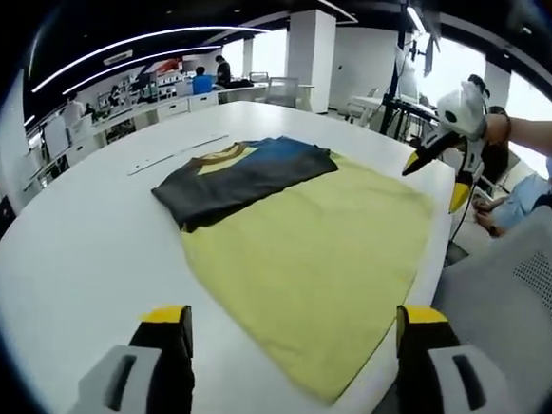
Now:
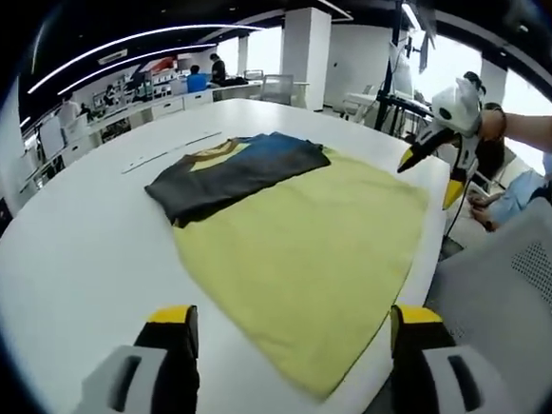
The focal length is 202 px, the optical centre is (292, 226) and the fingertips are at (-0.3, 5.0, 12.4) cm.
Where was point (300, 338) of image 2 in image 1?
[307, 344]
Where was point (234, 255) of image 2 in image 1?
[243, 261]
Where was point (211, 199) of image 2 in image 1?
[220, 204]
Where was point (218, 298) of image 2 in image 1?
[227, 303]
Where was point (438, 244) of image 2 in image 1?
[443, 249]
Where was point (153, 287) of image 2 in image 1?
[160, 292]
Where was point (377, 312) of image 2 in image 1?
[384, 318]
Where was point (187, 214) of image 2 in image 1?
[196, 219]
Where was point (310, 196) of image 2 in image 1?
[317, 202]
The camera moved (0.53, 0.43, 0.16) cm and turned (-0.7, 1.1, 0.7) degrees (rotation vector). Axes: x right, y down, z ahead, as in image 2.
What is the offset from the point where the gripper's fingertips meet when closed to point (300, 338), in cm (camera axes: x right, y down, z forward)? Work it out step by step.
Match in image 1: (307, 344)
Lens distortion: too large to triangulate
Depth by eye: about 14.7 cm
Right of the camera: about 0.7 cm
Down from the camera: about 9.2 cm
From the fingertips = (right, down, depth) - fingertips = (0.7, 9.2, 14.7) - (-0.3, 5.0, 12.4) = (1.0, 4.2, 2.3) cm
Would closing now pinch that exact spot? no
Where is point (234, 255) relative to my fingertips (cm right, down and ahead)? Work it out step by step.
Match in image 1: (243, 261)
Lens distortion: small
With the camera's turn undone = (243, 261) rotated by (0.7, -1.1, -0.7) degrees = (239, 259)
Shift in x = 239 - 234 = 5 px, too small to triangulate
Depth by eye: about 20.4 cm
Right of the camera: about -6.1 cm
Down from the camera: about 3.1 cm
From the fingertips = (right, down, depth) - fingertips = (-6.1, 3.1, 20.4) - (-0.3, 5.0, 12.4) = (-5.8, -1.9, 8.0) cm
Would closing now pinch that exact spot? no
